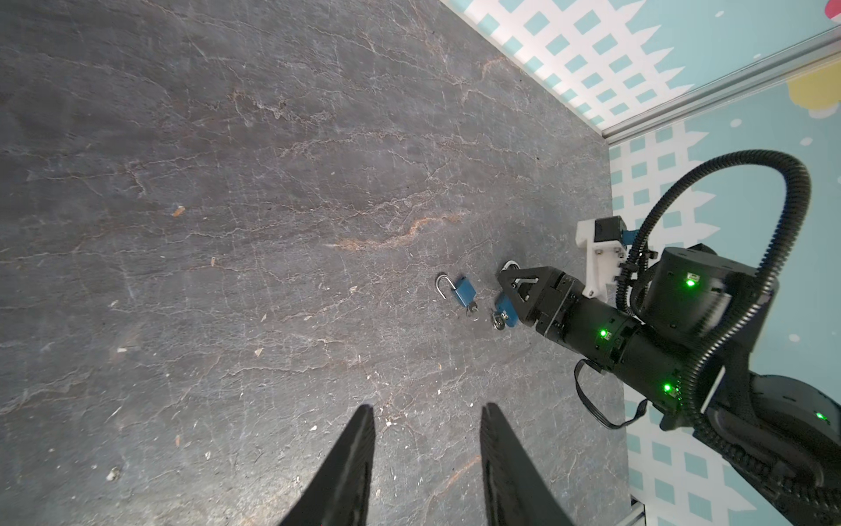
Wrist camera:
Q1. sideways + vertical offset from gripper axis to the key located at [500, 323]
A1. right 10.3 centimeters, down 16.4 centimeters

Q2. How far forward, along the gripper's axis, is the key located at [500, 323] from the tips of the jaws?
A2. approximately 24.9 centimeters

